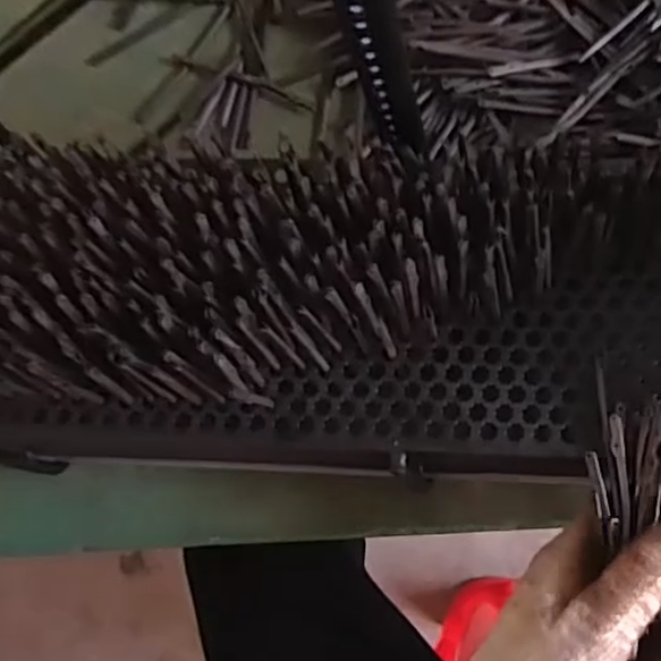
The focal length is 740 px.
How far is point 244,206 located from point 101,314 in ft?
0.25

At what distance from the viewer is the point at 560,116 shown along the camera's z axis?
0.43 metres

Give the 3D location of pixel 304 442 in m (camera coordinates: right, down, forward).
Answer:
(-0.010, 0.054, 0.340)

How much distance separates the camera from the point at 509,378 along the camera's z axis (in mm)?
321

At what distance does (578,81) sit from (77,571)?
0.95 metres

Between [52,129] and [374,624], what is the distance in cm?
37.1

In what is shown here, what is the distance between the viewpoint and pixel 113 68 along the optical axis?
54.2cm

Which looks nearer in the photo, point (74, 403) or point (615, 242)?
point (615, 242)

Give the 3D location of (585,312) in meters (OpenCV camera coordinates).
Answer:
(0.116, -0.007, 0.328)

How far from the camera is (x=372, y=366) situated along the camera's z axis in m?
0.34

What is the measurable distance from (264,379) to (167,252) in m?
0.07

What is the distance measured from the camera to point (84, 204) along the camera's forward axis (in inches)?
14.25

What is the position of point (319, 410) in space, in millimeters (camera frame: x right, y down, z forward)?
(-3, 39, 339)

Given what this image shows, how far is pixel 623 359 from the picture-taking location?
31.6cm

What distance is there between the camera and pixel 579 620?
24.8 centimetres

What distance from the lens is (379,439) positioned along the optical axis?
0.33m

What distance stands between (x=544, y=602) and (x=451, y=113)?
11.67 inches

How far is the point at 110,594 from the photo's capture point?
1063 mm

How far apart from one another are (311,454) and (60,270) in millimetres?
131
